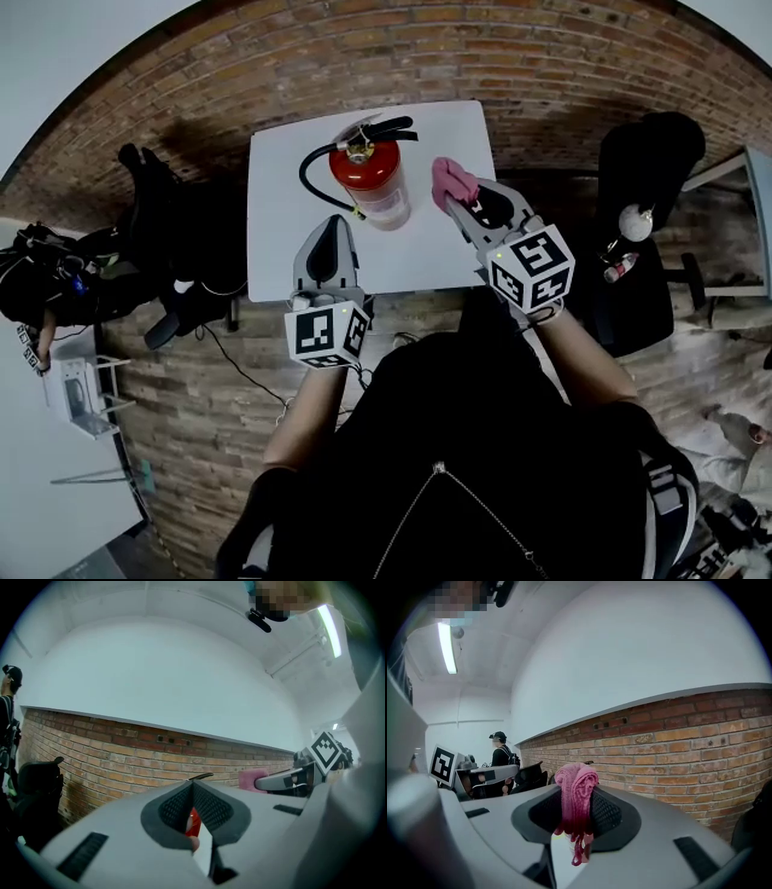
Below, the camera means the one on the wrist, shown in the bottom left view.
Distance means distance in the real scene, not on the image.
Straight-line distance, pixel (153,784) to pixel (216,777): 0.461 m.
From the viewpoint of this photo, pixel (153,784) is 0.520 m away.
A straight line from pixel (140,773) to pixel (242,683) would be 1.109 m long.
Pixel (242,683) and pixel (129,792) differ in depth, and the closer of them is pixel (129,792).
Of pixel (140,773) and pixel (194,785), the one farther from the camera is pixel (140,773).
